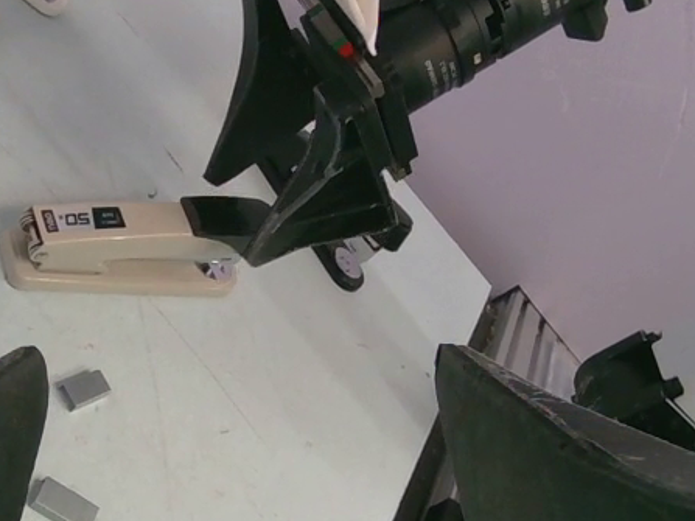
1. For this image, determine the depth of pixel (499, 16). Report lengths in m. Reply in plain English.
It's about 0.309m away.
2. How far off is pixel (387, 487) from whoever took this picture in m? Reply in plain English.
Its depth is about 0.425m.
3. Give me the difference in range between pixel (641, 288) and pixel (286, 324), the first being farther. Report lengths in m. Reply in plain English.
Roughly 0.322m.
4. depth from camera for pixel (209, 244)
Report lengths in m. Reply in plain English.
0.352m.
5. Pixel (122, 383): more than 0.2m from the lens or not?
Yes
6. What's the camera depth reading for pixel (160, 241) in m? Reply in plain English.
0.330m.
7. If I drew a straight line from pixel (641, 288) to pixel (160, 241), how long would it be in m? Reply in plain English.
~0.595m
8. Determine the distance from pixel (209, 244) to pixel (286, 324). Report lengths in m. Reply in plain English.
About 0.109m, straight-line.
